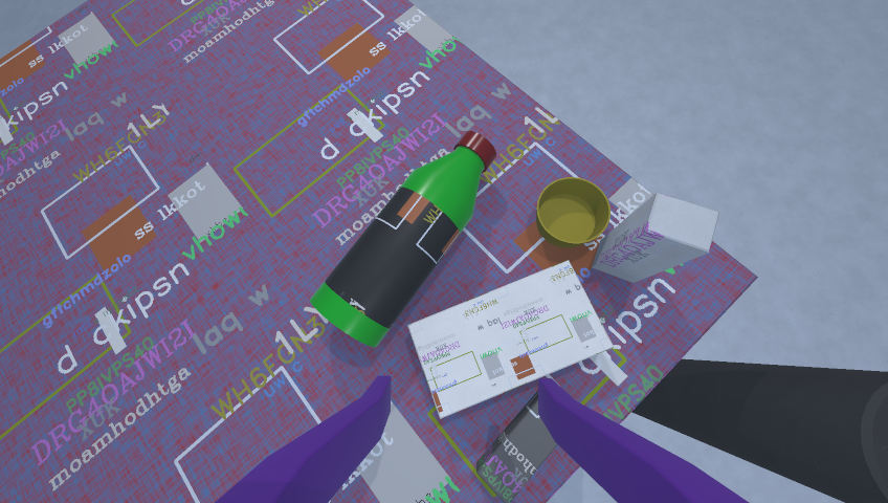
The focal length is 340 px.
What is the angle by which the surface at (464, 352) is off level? around 0°
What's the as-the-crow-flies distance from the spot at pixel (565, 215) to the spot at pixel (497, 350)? around 11.8 cm
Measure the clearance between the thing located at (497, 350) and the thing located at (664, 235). around 2.1 cm
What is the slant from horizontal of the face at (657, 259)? around 90°
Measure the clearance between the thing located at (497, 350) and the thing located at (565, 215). around 1.3 cm
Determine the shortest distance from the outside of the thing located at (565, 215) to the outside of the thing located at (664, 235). around 0.4 cm
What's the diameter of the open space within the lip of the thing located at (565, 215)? around 4.9 cm
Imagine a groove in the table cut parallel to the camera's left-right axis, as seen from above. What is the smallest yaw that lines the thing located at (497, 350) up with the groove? around 21°
